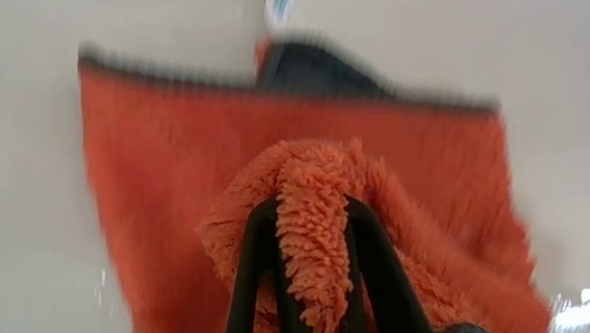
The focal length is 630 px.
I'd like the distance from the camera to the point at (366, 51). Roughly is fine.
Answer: 23 cm
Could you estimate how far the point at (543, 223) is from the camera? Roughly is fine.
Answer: 21 cm
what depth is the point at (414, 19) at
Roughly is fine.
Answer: 23 cm
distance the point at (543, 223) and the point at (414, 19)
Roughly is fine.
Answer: 8 cm
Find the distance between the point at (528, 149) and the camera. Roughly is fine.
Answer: 22 cm
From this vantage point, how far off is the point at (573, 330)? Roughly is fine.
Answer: 20 cm
